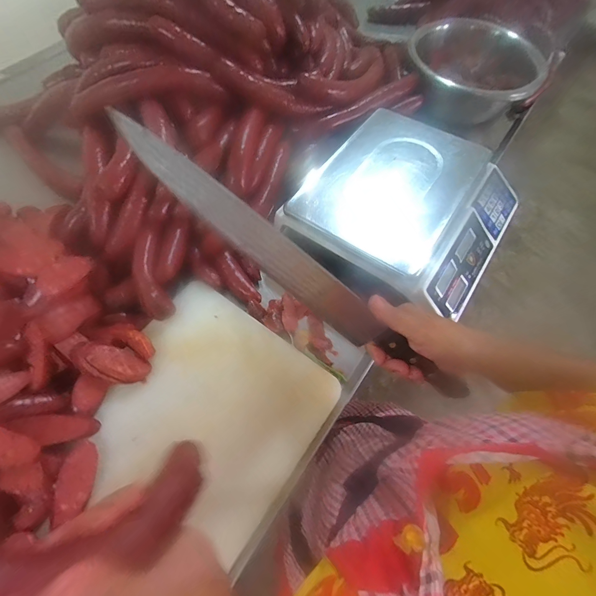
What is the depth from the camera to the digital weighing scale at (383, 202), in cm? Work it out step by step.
Edge pixels: (276, 214), (514, 214)
Physical size across the view ~ 42.4 cm
Size in the image = 514 - 276 = 238 px
Focal length ~ 310 px
Distance from the camera = focal length * physical size / size in the image = 310 * 42.4 / 238 = 55.2 cm
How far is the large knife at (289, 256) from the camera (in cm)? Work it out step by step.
Edge pixels: (108, 113), (452, 396)
Physical size across the view ~ 41.0 cm
Size in the image = sqrt((452 - 108)**2 + (396 - 113)**2) = 445 px
Distance from the camera = focal length * physical size / size in the image = 310 * 41.0 / 445 = 28.6 cm
